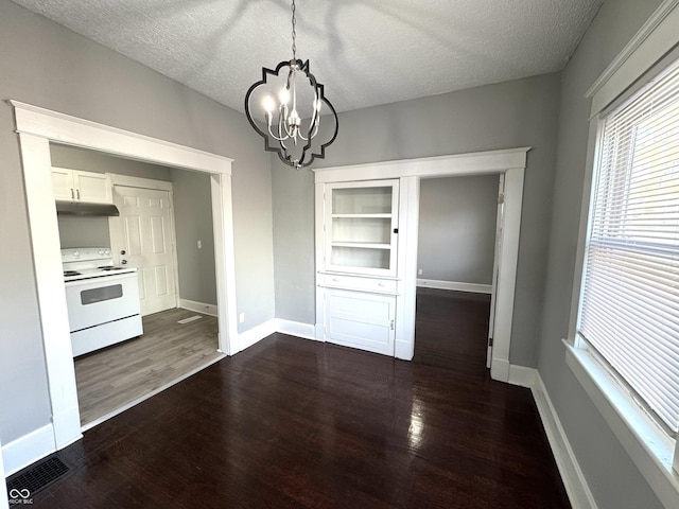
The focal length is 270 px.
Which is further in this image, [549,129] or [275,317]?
[275,317]

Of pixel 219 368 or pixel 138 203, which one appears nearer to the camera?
pixel 219 368

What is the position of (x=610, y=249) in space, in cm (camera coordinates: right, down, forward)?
(143, -3, 141)

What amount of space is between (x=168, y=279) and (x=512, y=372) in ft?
17.3

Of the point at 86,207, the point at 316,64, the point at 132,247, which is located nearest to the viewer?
the point at 316,64

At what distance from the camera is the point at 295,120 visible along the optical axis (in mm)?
1397

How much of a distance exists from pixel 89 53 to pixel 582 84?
11.4ft

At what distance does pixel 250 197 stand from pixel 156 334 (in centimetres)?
236

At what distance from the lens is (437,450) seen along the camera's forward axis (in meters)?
1.88

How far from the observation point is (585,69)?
1.81 metres

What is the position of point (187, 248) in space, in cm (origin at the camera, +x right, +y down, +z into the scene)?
(-271, -10, 478)

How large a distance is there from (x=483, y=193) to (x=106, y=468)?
6.78 meters

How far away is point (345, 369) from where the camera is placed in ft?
9.57

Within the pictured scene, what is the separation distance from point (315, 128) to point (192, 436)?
2324mm

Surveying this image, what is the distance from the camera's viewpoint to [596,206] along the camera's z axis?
156 cm

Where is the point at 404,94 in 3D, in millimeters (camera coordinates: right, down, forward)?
(667, -1631, 2742)

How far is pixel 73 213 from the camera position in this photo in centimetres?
338

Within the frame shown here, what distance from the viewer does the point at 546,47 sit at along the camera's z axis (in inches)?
78.4

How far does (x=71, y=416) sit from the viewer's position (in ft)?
6.40

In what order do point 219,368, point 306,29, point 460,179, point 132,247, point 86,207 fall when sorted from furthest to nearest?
point 460,179, point 132,247, point 86,207, point 219,368, point 306,29

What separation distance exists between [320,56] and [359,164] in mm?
1189

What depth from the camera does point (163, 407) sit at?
2.31 metres
